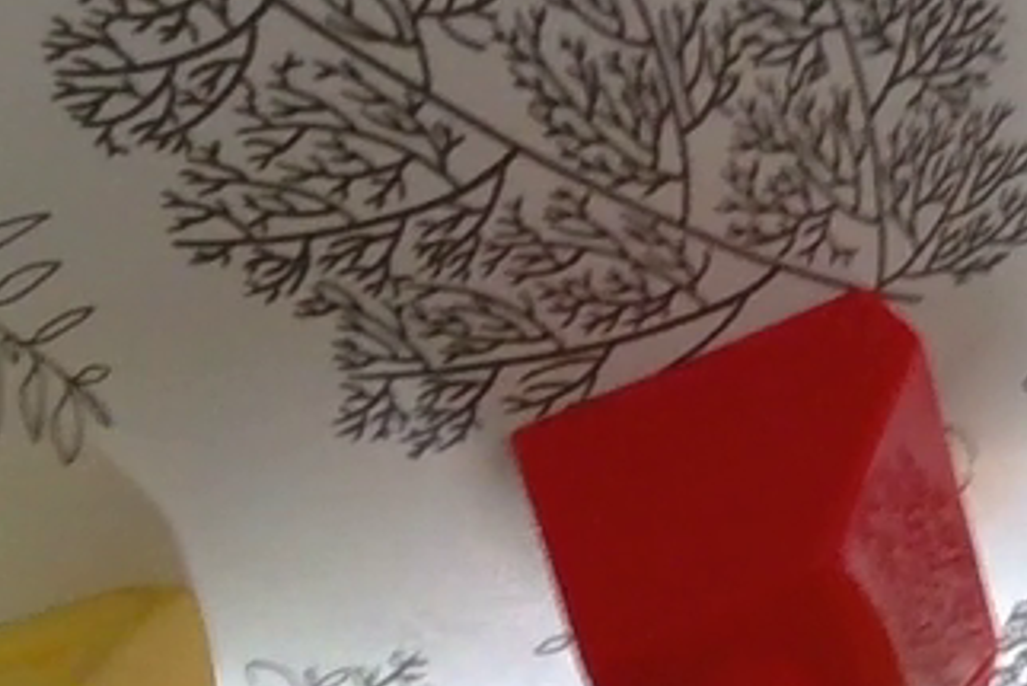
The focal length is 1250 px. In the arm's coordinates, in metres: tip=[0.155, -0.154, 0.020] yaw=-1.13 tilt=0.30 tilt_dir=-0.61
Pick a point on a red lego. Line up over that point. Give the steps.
Red lego: pixel (770, 626)
Spot straight below the gripper: (640, 635)
Gap right in the image ≈ 0.006 m
Gap up in the image ≈ 0.010 m
Image right, in the arm's axes = (cos(yaw), sin(yaw)) = (cos(-1.13), sin(-1.13)) = (0.427, -0.904)
Image up, in the arm's axes = (-sin(yaw), cos(yaw)) = (0.904, 0.427)
Move = gap right × image right + gap up × image up = 0.006 × (0.427, -0.904) + 0.010 × (0.904, 0.427) = (0.012, -0.001) m
Goal = tip + move = (0.155, -0.154) + (0.012, -0.001) = (0.167, -0.155) m
Distance to move = √(0.012² + (-0.001)²) = 0.012 m
Lined up already (within 0.02 m)? 0.012 < 0.02, so yes
